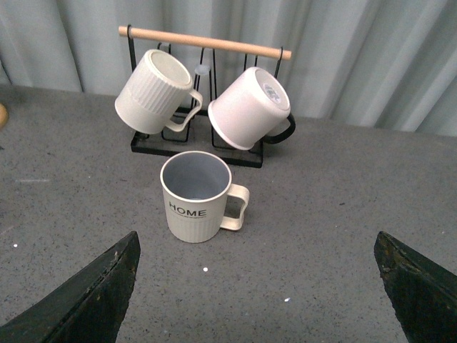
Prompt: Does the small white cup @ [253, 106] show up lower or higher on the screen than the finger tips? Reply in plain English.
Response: The small white cup @ [253, 106] is higher in the frame.

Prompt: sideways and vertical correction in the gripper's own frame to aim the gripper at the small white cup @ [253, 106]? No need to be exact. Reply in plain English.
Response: It's 23 mm right and 41 mm down in the gripper's frame.

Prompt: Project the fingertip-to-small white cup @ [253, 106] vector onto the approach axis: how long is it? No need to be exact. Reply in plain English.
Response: Something like 296 mm.

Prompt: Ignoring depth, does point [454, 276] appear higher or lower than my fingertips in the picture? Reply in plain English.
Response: Point [454, 276] is lower in the picture.

